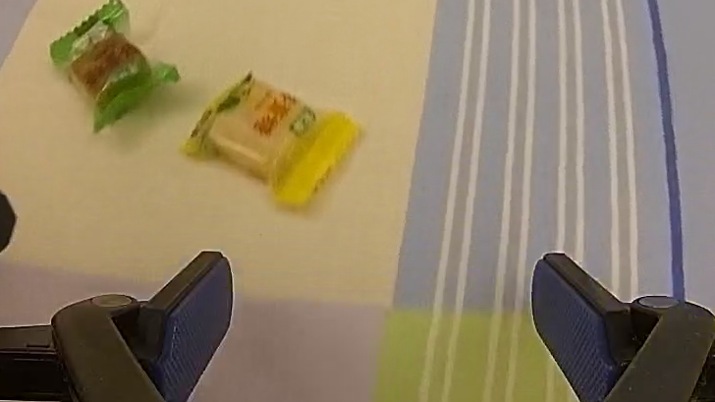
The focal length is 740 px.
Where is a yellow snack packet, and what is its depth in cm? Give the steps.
Pixel: (255, 127)
Edges: (210, 104), (333, 169)
Size in the image = sqrt((333 - 210)**2 + (169 - 104)**2) = 139 px
Actual size ~ 4.0 cm
Distance from the camera = focal length * actual size / size in the image = 740 * 4.0 / 139 = 21.3 cm
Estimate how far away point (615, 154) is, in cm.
19.7
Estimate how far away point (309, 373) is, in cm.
16.5
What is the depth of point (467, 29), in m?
0.229
